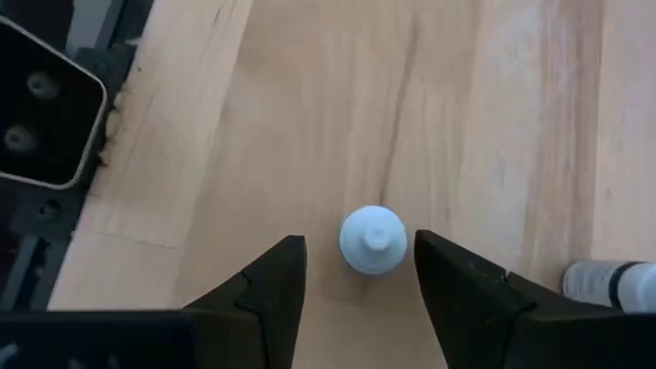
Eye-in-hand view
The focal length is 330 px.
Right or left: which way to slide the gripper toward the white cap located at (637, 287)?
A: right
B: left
A: right
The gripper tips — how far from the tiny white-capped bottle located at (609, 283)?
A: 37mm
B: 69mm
B: 69mm
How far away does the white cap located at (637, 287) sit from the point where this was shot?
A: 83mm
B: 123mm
A: 83mm
